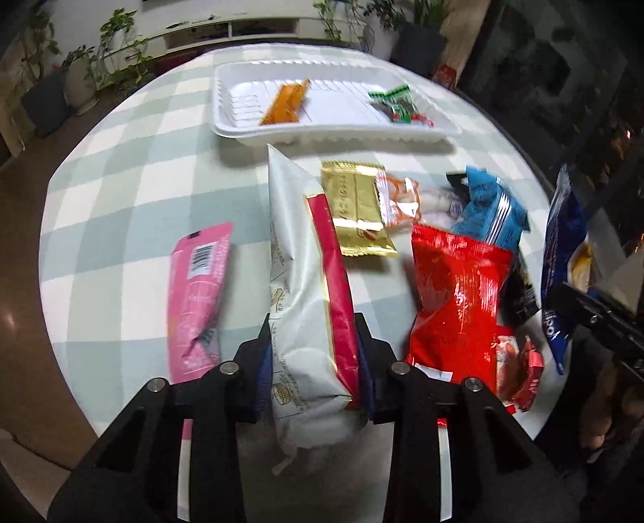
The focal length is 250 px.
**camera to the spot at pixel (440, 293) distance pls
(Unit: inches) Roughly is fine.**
Somewhere near 5 inches.

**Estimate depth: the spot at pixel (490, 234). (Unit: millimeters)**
Depth: 151 millimeters.

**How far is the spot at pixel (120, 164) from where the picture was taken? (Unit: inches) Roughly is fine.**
8 inches from the camera.

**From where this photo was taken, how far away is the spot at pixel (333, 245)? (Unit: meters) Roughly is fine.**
0.12 meters or so.

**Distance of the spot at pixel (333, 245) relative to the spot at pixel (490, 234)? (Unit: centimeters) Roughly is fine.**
About 13 centimeters, straight-line.

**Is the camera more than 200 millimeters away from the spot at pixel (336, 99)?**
Yes

